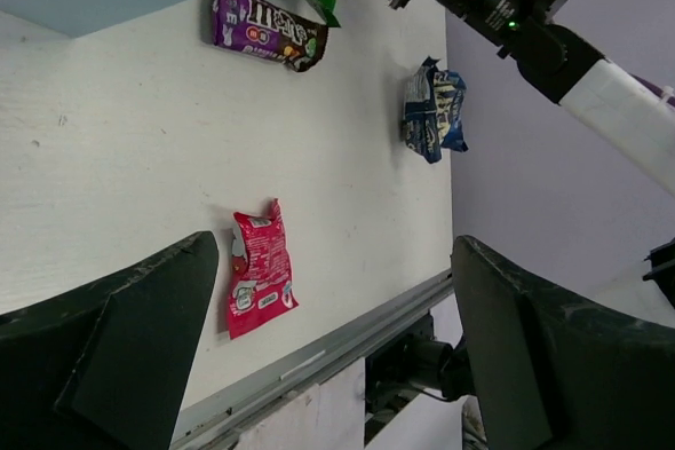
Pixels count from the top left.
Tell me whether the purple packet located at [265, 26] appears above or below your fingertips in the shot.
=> The purple packet located at [265, 26] appears above the fingertips in the shot.
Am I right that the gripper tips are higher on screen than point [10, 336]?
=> Yes.
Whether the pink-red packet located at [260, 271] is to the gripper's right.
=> No
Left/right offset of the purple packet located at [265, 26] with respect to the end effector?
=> Estimate: 6.4 centimetres to the left.
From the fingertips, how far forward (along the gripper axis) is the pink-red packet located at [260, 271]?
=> Estimated 10.0 centimetres.
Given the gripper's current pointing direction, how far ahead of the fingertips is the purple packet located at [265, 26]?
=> Approximately 25.8 centimetres.
